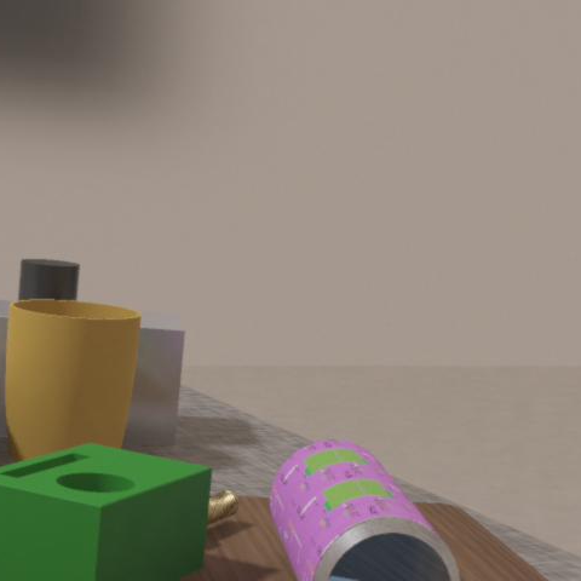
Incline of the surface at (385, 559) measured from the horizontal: 90 deg
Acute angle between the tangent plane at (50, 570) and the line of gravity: 0 deg
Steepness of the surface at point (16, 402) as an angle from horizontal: 85 deg
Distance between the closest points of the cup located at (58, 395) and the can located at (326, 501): 15.5 cm
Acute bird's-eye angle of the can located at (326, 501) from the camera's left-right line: 83 deg
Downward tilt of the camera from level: 6 deg
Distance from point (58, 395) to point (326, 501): 24.2 cm
